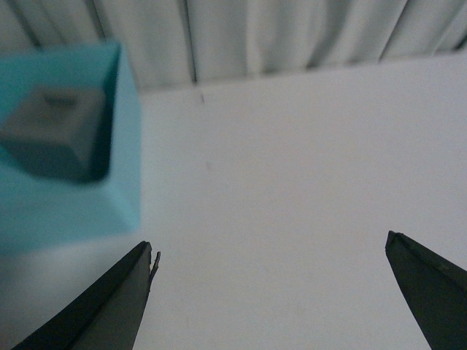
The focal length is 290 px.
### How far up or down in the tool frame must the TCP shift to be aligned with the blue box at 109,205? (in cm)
10.1 down

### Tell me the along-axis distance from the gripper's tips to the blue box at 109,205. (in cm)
16.4

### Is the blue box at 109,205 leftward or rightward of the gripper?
left

